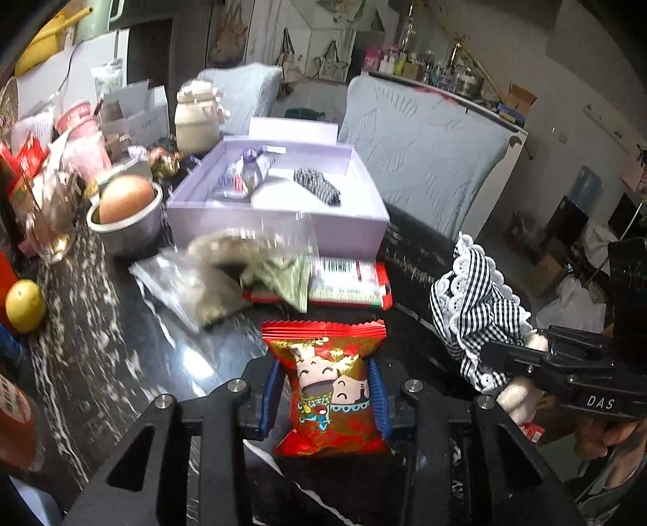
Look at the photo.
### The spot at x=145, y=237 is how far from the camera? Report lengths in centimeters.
22 centimeters

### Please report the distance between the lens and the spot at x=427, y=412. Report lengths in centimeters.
6 centimeters

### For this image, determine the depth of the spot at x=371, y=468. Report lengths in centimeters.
13 centimeters

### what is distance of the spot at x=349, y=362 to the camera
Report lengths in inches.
4 inches

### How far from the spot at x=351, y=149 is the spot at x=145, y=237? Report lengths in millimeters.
334 millimeters

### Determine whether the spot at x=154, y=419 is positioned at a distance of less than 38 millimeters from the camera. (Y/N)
N

